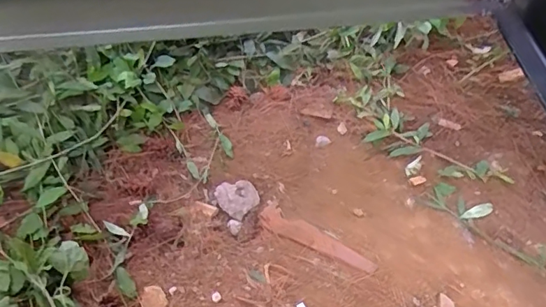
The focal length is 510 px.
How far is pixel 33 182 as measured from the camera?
0.820 meters

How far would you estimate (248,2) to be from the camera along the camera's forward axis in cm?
75.5

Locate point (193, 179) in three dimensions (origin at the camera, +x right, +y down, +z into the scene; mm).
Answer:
(-140, 47, 882)

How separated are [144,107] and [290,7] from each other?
30.5cm

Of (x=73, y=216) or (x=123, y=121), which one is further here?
(x=123, y=121)

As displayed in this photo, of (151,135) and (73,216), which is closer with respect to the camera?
(73,216)

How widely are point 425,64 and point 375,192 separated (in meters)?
0.381

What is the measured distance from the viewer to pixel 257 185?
0.878 meters

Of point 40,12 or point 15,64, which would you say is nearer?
point 40,12

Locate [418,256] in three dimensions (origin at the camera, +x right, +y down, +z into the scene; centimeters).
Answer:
(21.2, 15.3, 75.4)

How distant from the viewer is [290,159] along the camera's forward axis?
92.4 centimetres

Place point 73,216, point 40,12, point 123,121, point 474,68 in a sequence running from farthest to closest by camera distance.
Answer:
1. point 474,68
2. point 123,121
3. point 73,216
4. point 40,12

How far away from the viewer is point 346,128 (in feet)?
3.206

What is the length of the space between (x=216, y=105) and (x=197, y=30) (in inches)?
9.46

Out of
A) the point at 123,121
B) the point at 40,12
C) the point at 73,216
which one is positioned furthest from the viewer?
the point at 123,121

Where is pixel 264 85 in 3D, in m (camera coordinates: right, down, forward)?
(-0.020, -0.132, 1.025)

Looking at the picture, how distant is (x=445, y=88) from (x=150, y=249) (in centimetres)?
66.1

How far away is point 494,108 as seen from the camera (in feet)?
3.263

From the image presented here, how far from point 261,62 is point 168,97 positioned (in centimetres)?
20.8

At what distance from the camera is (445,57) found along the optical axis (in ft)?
3.664

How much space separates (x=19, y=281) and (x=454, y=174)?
0.701 metres

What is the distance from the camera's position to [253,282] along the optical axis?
75.0 cm

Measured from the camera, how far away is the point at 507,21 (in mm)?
834
